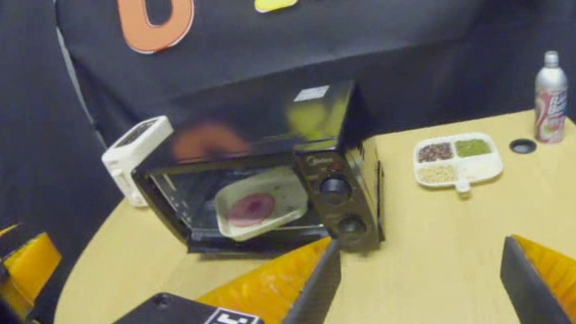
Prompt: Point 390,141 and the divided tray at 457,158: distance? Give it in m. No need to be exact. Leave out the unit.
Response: 0.19

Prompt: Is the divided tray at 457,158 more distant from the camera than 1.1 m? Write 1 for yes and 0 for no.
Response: 0

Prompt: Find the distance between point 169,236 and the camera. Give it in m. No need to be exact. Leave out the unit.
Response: 0.65

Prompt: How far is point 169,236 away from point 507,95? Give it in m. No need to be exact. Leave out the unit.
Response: 0.87

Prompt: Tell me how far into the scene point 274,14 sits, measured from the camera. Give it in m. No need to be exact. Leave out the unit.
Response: 0.69

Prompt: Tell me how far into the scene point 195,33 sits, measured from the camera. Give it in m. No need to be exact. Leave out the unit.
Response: 0.75

